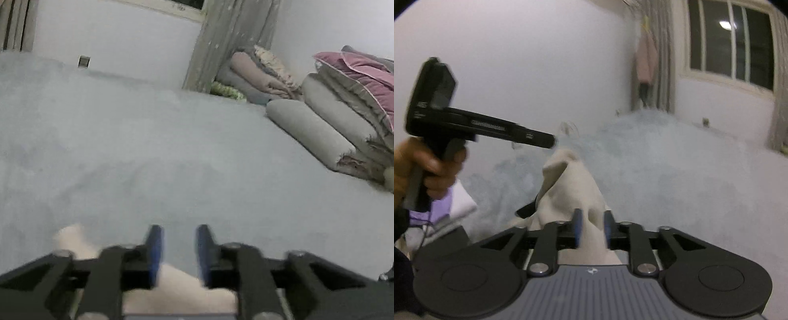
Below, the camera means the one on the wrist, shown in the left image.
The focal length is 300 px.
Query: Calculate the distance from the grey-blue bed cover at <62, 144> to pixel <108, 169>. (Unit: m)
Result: approx 0.13 m
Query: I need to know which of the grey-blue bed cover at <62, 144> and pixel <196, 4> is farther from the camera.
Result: Pixel <196, 4> is more distant.
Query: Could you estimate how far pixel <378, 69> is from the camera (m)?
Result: The camera is 1.17 m from pixel <378, 69>.
